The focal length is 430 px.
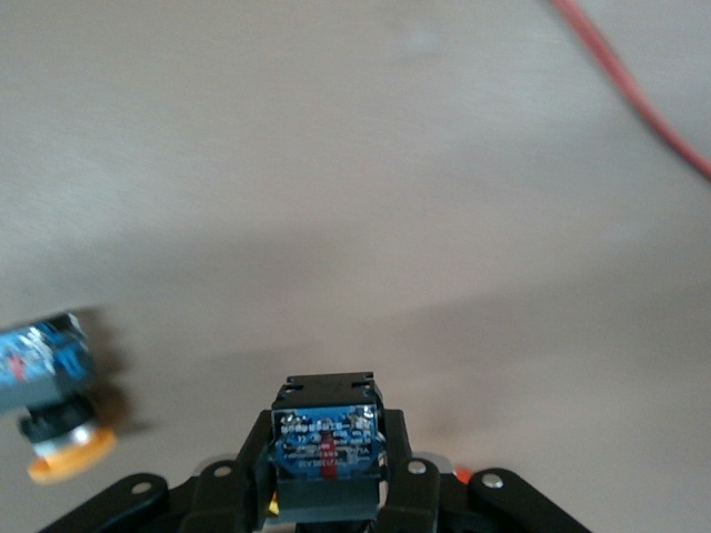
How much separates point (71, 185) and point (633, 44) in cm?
28.3

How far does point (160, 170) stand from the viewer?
0.213 meters

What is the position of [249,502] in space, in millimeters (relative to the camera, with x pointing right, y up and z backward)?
(-30, -64, -118)

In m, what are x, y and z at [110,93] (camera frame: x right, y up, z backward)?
(-0.119, 0.085, -0.204)

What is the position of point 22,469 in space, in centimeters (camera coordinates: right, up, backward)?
(-19.7, -11.6, -25.0)

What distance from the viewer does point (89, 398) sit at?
0.770ft

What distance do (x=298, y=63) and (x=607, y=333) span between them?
0.217 metres

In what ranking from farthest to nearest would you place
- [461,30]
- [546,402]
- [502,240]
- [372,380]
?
[546,402] > [502,240] > [461,30] > [372,380]

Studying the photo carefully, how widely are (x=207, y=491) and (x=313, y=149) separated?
157 mm

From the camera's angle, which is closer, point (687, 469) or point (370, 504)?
point (370, 504)

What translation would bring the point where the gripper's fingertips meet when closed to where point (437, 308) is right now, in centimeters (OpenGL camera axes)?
(5.2, 4.2, -6.8)

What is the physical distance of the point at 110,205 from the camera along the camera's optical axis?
0.216 metres

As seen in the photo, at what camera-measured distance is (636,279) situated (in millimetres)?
231

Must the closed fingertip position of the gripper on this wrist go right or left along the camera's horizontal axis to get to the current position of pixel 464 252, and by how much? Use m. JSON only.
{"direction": "right", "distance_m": 0.066}

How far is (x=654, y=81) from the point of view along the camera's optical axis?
0.208m

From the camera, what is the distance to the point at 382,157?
8.43 inches

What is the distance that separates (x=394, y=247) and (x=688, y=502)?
24.5cm

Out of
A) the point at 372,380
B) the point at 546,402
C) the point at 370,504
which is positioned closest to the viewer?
the point at 370,504

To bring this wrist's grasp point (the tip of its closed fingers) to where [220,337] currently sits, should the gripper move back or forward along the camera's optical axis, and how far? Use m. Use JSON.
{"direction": "forward", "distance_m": 0.069}

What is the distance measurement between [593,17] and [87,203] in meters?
0.263

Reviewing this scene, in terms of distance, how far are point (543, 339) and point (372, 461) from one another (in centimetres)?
14.5

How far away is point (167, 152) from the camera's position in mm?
211

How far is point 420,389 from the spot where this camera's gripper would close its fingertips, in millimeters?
91

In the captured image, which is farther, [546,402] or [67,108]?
[546,402]

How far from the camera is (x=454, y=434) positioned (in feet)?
0.822

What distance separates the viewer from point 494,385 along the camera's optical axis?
9.60 inches

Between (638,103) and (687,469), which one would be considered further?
(687,469)
